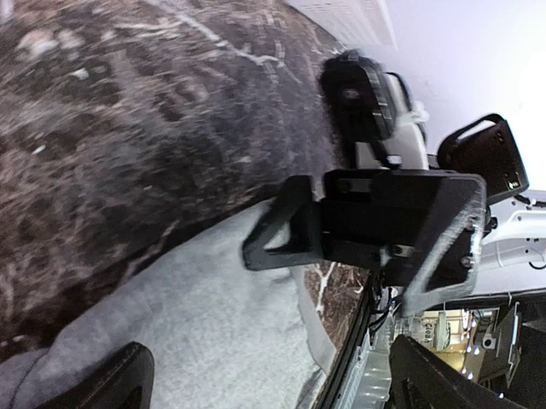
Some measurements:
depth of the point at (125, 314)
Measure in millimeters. 96 millimeters
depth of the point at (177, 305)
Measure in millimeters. 118 millimeters
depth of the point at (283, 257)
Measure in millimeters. 187 millimeters
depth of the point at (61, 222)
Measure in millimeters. 84 millimeters
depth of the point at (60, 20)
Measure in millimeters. 80 millimeters
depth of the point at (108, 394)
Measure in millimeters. 62 millimeters
